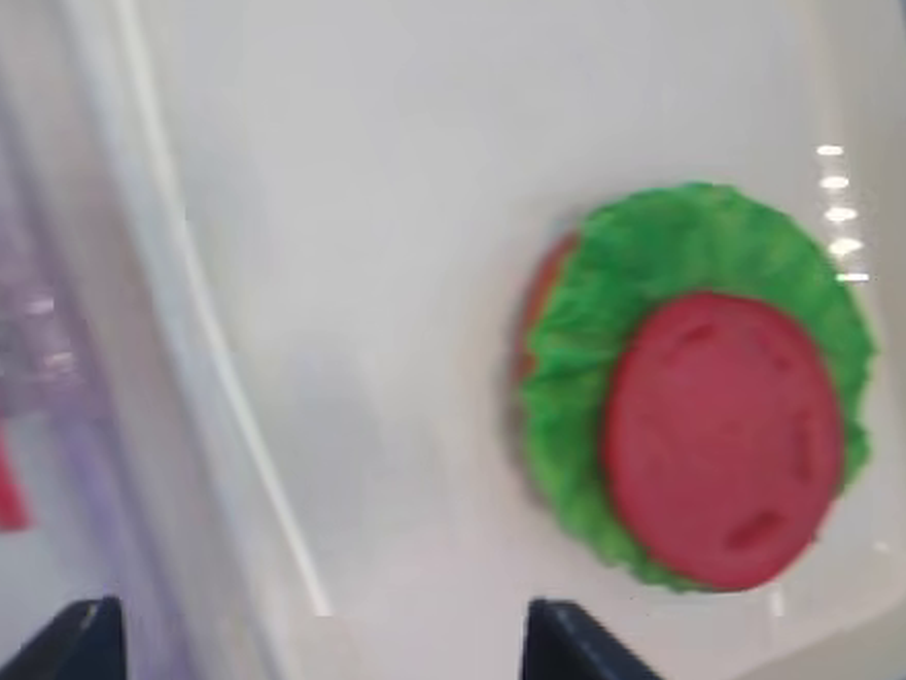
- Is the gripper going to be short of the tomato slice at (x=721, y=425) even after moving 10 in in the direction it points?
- No
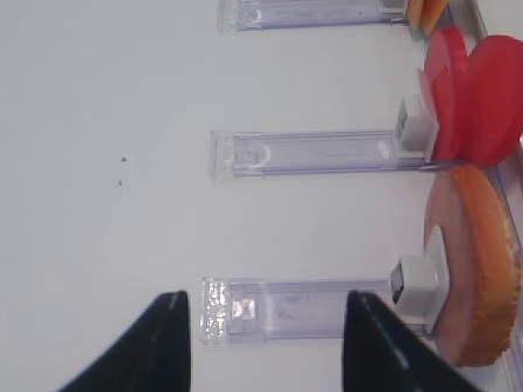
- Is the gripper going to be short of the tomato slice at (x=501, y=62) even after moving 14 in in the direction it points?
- No
